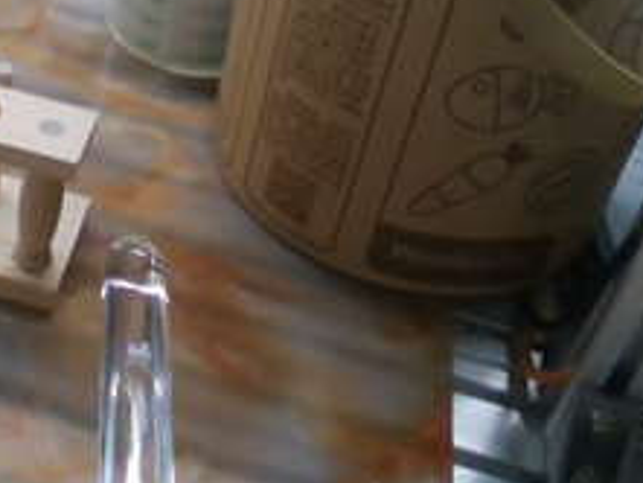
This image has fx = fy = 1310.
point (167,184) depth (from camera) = 0.629 m
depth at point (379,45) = 0.535 m
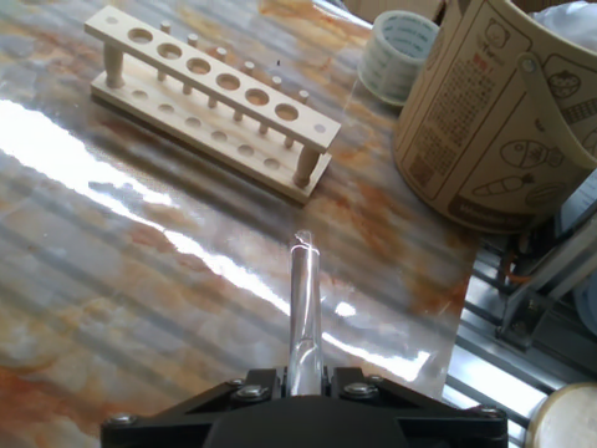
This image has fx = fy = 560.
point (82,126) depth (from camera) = 0.531 m
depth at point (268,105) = 0.485 m
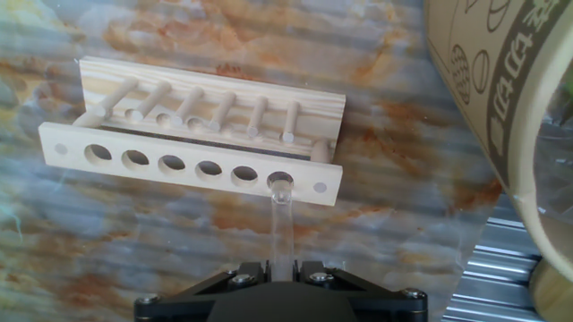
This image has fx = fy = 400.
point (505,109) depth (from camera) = 0.160 m
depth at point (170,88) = 0.362 m
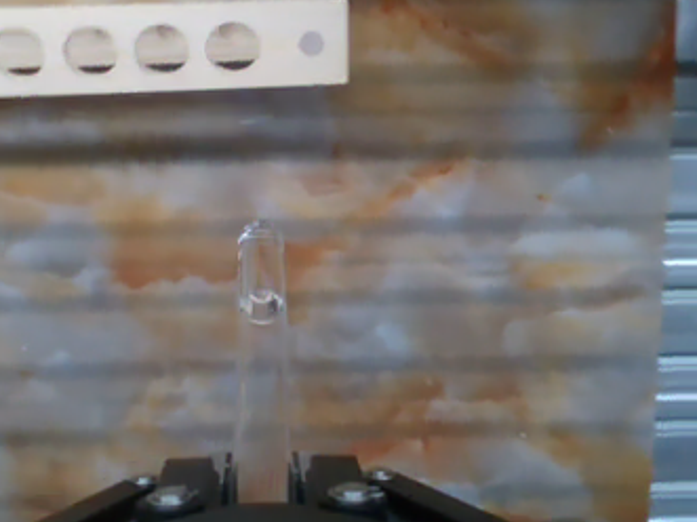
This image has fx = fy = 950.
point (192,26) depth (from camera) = 0.377 m
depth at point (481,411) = 0.545 m
